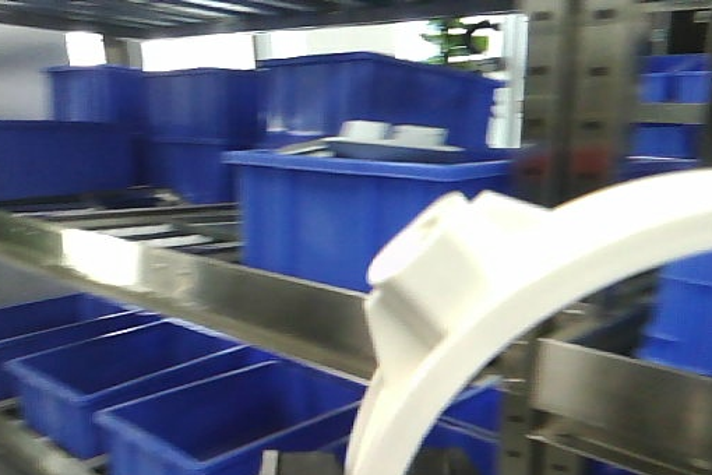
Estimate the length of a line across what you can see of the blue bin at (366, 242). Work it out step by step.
Actual size ≈ 14.9 cm
Edge pixels: (365, 290), (369, 161)
Size in pixels = √((369 − 365)² + (290 − 161)²) = 129 px
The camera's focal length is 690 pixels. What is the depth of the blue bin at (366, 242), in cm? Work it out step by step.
Distance = focal length × actual size / size in pixels = 690 × 14.9 / 129 = 79.7 cm
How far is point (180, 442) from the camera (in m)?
1.571
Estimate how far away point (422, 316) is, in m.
0.091
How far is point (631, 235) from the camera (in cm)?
8.2
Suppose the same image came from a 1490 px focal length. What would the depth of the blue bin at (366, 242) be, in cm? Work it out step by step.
Distance = focal length × actual size / size in pixels = 1490 × 14.9 / 129 = 172.1 cm
